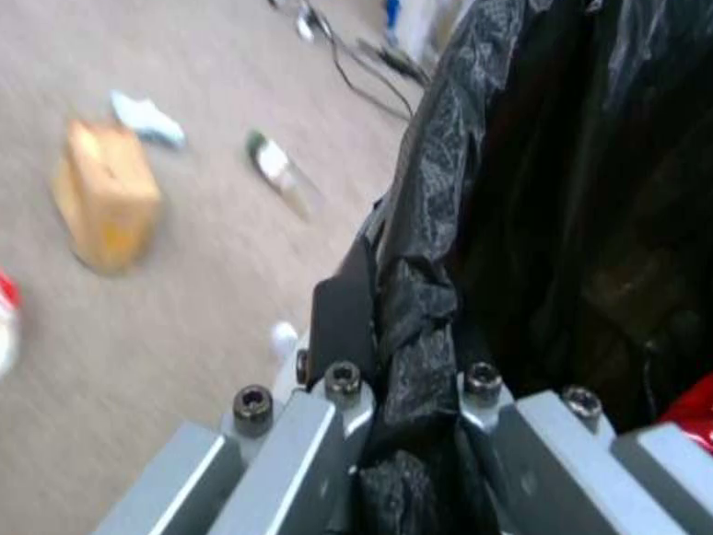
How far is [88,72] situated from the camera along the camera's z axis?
0.825 m

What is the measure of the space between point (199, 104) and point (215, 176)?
0.206m

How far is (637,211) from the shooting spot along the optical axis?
0.661 feet

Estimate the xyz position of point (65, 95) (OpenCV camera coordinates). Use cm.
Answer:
(-49.9, -22.2, 74.8)

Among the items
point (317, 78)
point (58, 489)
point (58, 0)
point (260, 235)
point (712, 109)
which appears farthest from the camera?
point (317, 78)

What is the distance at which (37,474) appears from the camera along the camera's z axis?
397mm

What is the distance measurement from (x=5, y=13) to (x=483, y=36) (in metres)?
1.013

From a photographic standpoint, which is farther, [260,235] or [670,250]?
[260,235]

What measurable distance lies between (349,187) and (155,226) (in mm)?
498

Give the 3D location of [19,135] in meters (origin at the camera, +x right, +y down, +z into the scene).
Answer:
(-0.497, -0.146, 0.641)

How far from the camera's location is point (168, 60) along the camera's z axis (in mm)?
1006

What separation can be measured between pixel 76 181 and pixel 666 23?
2.024 ft

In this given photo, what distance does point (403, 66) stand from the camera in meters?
1.993

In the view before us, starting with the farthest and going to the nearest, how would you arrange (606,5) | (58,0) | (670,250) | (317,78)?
(317,78) → (58,0) → (670,250) → (606,5)

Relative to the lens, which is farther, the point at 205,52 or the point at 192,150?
the point at 205,52

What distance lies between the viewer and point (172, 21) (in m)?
1.155

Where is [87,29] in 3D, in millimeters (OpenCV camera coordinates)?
(-565, -375, 919)

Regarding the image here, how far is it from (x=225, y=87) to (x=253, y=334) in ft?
1.990

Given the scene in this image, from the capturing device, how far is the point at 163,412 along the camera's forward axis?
19.43 inches

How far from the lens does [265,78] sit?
1.213 m

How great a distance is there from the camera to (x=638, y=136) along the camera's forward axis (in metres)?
0.182

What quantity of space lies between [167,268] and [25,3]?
0.603m

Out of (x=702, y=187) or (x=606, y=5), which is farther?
(x=702, y=187)
